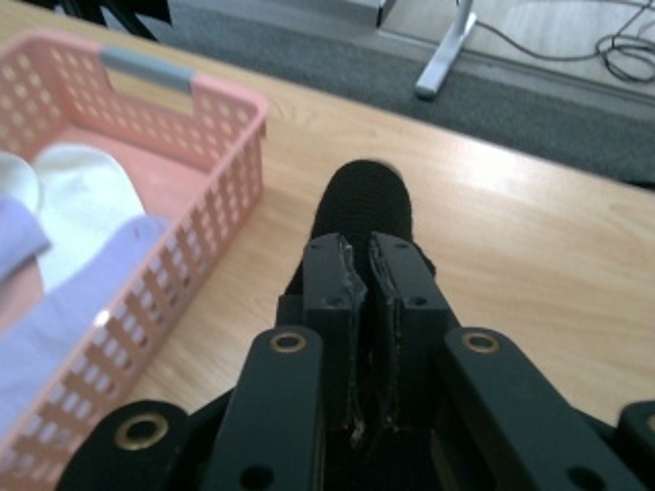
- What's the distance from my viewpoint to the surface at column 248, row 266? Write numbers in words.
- thirty-one centimetres
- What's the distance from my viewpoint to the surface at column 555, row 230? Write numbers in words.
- thirty-four centimetres
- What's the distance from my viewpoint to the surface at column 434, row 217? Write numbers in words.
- thirty-four centimetres
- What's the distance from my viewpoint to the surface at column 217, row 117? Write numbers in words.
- thirty-one centimetres
